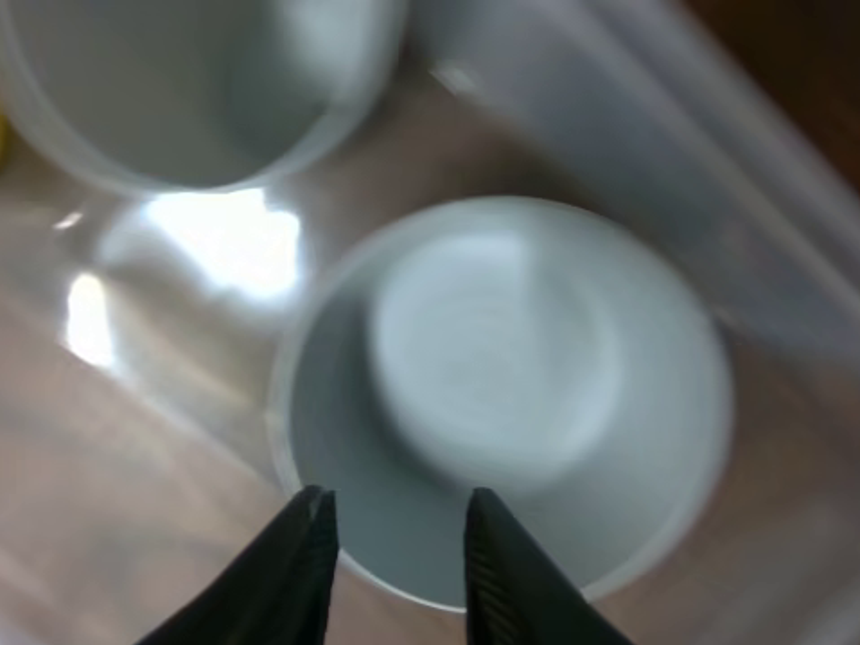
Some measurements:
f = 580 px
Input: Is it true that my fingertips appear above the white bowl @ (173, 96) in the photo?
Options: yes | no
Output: no
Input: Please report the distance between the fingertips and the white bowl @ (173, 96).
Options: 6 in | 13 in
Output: 6 in
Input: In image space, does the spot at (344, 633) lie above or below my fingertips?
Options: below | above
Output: below
